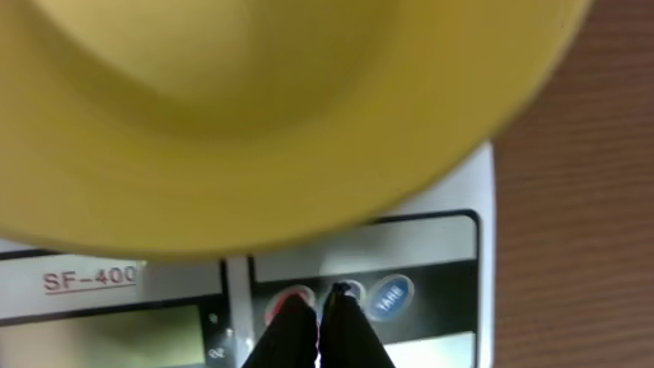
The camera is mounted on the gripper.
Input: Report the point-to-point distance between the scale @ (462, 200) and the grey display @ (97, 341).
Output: 0.107 metres
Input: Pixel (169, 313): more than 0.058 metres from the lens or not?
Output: Yes
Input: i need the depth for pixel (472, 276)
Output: 0.125 metres
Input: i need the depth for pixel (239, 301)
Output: 0.113 metres
